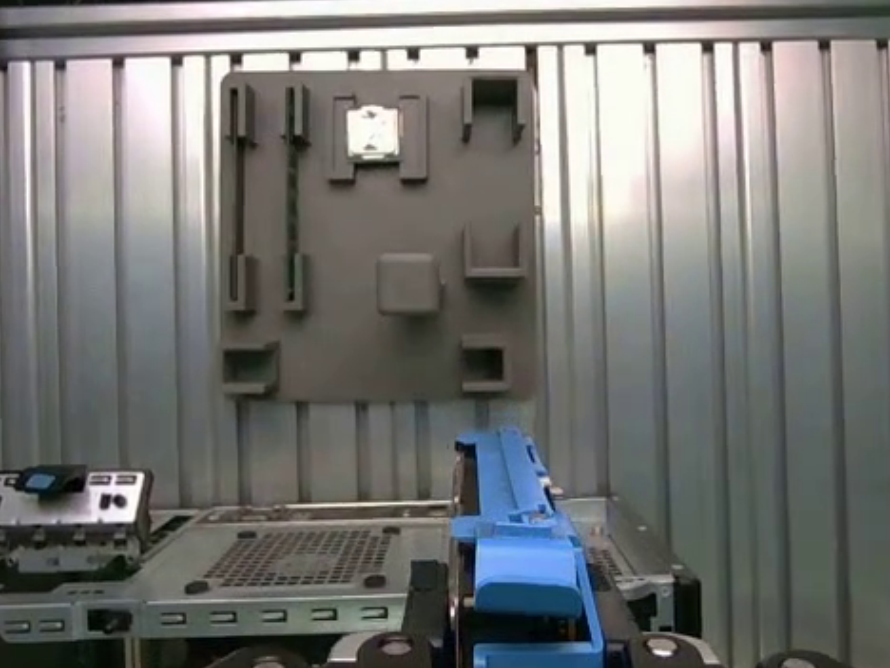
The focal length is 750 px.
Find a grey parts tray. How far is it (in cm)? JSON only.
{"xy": [377, 202], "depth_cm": 49.0}
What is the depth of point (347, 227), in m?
0.49
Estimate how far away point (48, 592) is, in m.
0.34
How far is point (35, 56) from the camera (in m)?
0.50
